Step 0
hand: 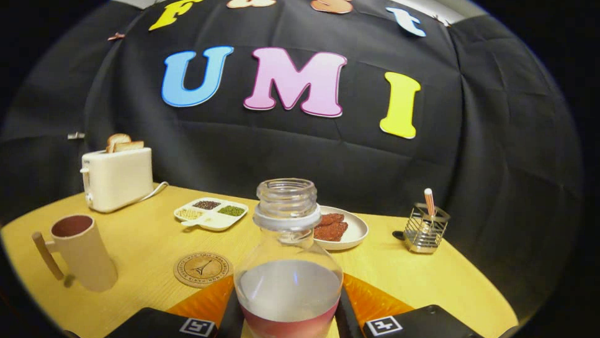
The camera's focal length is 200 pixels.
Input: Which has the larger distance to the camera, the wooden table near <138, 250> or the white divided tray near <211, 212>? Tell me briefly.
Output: the white divided tray
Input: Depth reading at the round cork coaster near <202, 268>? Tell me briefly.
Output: Around 8.7 inches.
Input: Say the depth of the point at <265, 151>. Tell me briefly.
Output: Somewhere near 27.1 inches.
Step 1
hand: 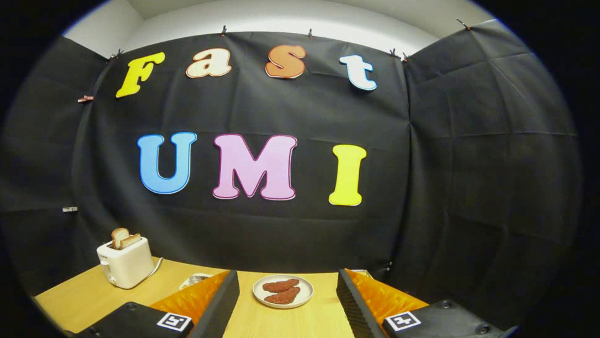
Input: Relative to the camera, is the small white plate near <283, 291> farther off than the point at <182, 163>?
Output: No
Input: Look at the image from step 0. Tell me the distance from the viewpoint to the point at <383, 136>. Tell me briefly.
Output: Approximately 27.4 inches.
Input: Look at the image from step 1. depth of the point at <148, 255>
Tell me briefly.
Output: It's 20.6 inches away.
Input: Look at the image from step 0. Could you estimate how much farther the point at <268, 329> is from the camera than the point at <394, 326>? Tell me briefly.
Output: I'd say 1.0 inches.
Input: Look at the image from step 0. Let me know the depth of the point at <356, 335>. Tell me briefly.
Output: Approximately 2.2 inches.
